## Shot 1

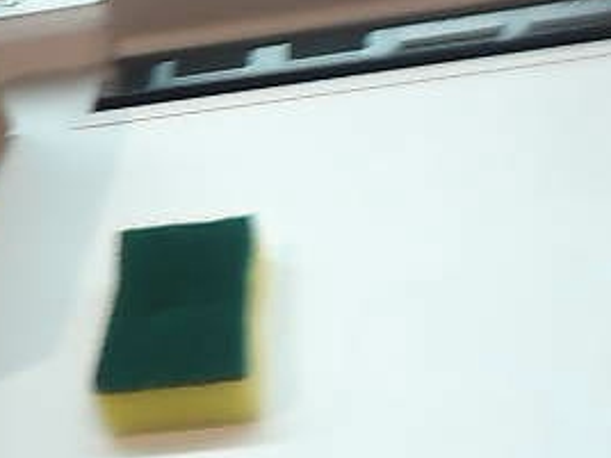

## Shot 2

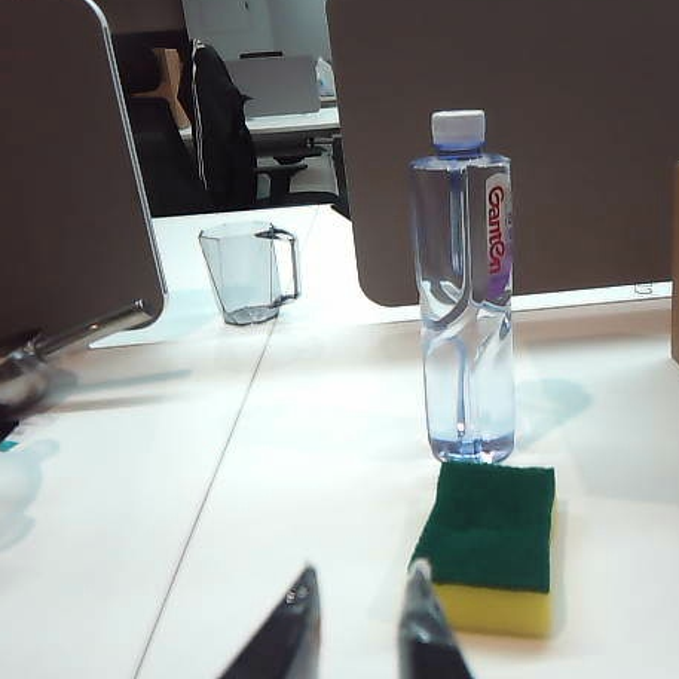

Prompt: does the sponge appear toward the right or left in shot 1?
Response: left

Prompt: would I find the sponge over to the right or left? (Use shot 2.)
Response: right

